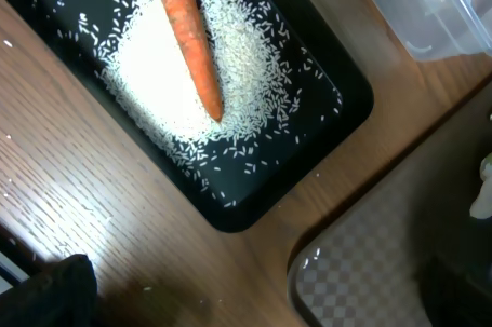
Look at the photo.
- Please report the distance between the lens and the carrot.
- About 11.4 in.
- side-to-side offset of the carrot from fingertips
- Roughly 2.0 in left.
